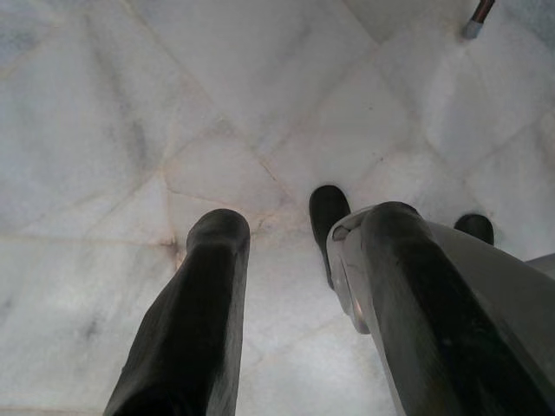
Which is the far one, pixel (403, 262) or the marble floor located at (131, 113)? The marble floor located at (131, 113)
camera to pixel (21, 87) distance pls About 59 cm
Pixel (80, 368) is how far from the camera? About 62 cm
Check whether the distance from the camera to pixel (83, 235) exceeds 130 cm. No
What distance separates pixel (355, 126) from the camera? About 59 cm
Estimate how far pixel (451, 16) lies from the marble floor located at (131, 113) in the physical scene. About 56 cm
